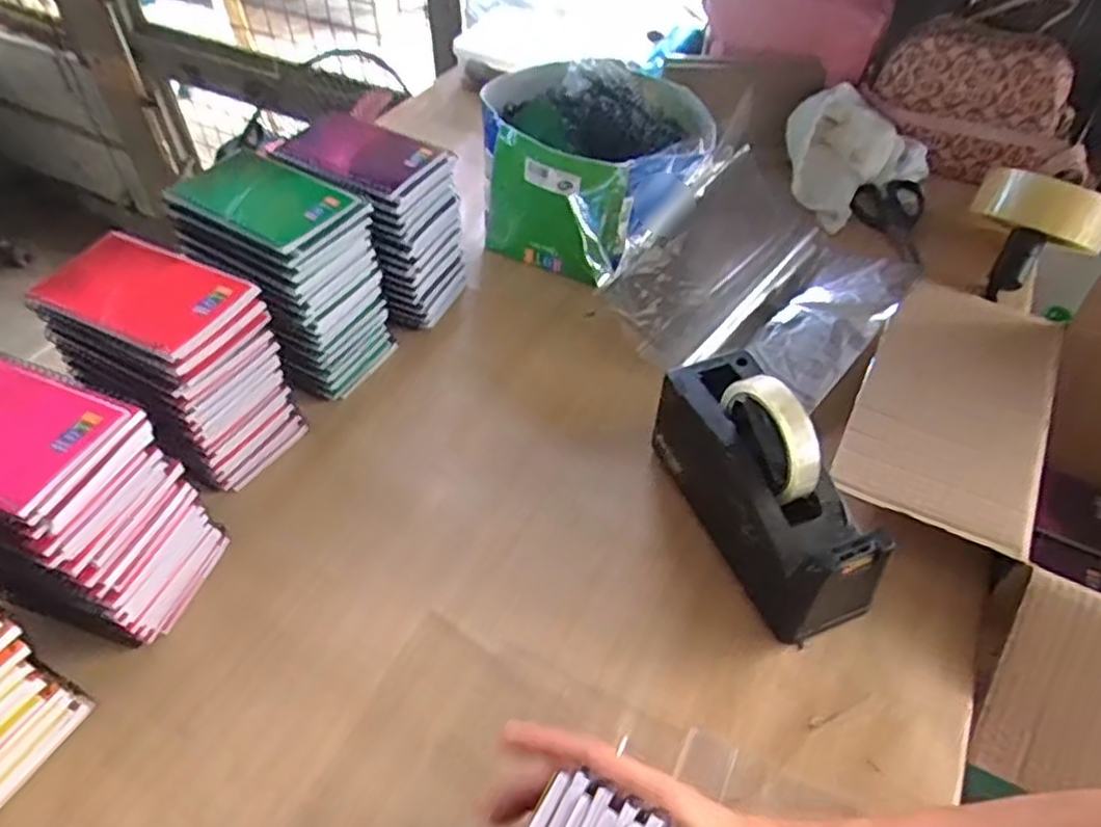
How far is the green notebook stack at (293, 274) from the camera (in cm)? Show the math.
Edges: (217, 160), (383, 362)
Actual size ~ 23.1 cm
Size in pixels = sqrt((383 - 217)**2 + (362 - 160)**2) = 261 px
Focal length ~ 740 px
Depth = focal length * actual size / size in pixels = 740 * 23.1 / 261 = 65.5 cm
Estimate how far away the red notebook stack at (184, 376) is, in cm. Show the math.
Edges: (77, 254), (296, 442)
Actual size ~ 22.2 cm
Size in pixels = sqrt((296 - 77)**2 + (442 - 254)**2) = 289 px
Depth = focal length * actual size / size in pixels = 740 * 22.2 / 289 = 56.8 cm
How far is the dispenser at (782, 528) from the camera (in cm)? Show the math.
Edges: (688, 365), (855, 618)
Actual size ~ 22.0 cm
Size in pixels = sqrt((855 - 688)**2 + (618 - 365)**2) = 303 px
Depth = focal length * actual size / size in pixels = 740 * 22.0 / 303 = 53.7 cm
